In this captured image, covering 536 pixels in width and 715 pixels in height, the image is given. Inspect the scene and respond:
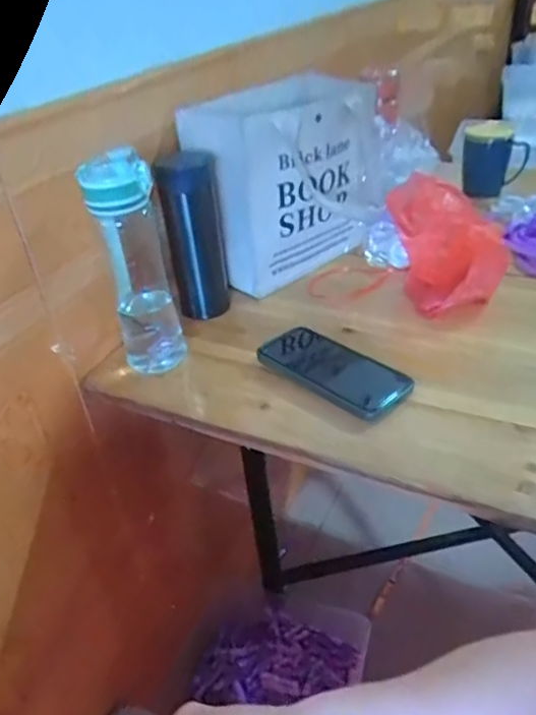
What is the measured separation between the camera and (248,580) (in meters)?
1.19

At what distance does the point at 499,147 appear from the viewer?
37.19 inches

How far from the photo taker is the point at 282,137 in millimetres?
692

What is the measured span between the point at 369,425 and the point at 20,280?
0.36m

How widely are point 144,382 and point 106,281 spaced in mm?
120

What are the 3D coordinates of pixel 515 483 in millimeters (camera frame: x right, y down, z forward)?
(206, 105, 475)

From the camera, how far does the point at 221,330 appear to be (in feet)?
2.37

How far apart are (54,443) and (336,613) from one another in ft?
2.16

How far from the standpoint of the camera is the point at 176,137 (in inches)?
29.41

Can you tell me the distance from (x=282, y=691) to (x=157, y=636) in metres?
0.23

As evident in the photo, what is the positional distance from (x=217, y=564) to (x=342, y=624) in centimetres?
27.6

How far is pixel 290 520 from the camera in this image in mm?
1368

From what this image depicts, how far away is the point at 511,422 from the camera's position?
1.758 feet

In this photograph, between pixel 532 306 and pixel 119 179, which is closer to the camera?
pixel 119 179

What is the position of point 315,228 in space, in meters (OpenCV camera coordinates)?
(0.066, -0.178, 0.794)

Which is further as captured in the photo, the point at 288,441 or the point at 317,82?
the point at 317,82

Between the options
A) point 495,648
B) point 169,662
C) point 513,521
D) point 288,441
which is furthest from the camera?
point 169,662

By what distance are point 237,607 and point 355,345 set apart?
2.445 ft

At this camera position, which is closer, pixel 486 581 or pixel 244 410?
pixel 244 410

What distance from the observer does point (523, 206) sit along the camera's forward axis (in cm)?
89.3

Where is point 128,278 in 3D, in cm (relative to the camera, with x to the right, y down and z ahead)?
(-15.6, -8.9, 64.8)

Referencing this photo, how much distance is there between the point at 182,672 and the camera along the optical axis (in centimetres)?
101.8

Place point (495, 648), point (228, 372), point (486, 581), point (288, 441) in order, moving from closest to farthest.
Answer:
point (495, 648)
point (288, 441)
point (228, 372)
point (486, 581)
